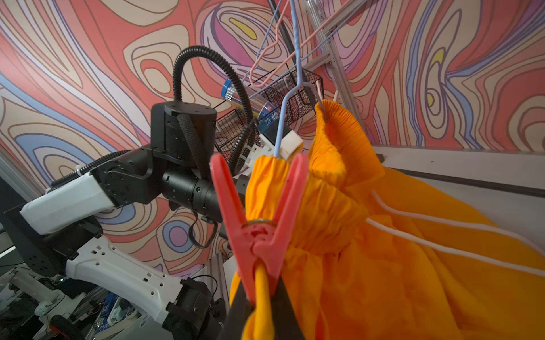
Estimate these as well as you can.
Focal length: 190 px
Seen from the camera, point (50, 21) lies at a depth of 49.5 centimetres.
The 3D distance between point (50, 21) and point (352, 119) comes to 77.5 centimetres.
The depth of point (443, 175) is 45.5 centimetres.
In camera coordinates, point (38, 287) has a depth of 86.8 centimetres.
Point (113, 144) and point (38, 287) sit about 86.1 centimetres from each other.
